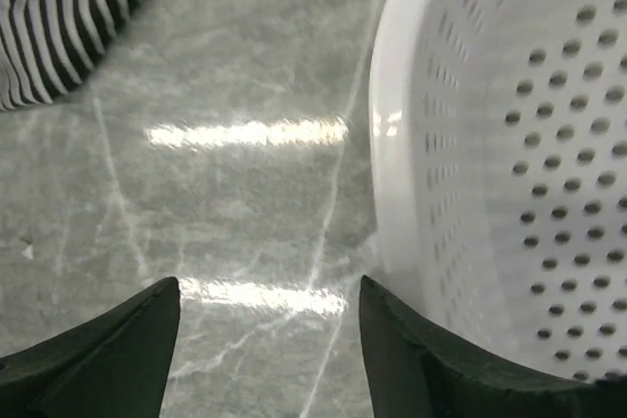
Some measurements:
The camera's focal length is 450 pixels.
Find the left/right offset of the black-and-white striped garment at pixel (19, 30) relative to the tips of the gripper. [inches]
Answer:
Left 5.5 inches
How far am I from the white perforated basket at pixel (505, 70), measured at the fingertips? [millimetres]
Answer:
134 millimetres
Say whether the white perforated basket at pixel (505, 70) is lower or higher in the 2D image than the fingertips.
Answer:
Higher
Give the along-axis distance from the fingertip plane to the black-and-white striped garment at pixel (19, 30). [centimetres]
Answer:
15.5 centimetres
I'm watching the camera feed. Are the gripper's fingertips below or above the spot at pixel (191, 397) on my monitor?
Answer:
Above
